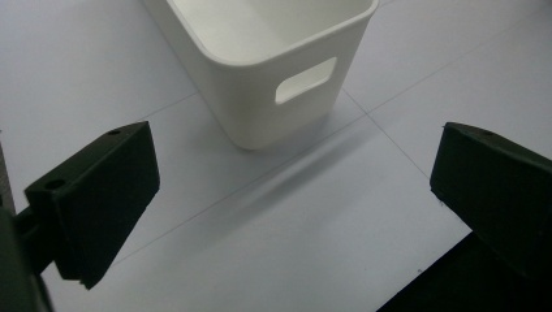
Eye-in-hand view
Using depth, how far is the point at <383, 74> from the point at <337, 133>?
(A) 24.0 cm
(B) 13.4 cm
(C) 7.4 cm
Answer: (C)
ok so the point at <365, 284> and the point at <337, 133>, which one is further away from the camera in this shot
(A) the point at <337, 133>
(B) the point at <365, 284>
Answer: (A)
How far back from the lens is the point at <319, 243>?
(A) 32.3 cm
(B) 17.9 cm
Answer: (B)
Say the depth of the point at <337, 65>.
(A) 26.0 cm
(B) 16.3 cm
Answer: (B)
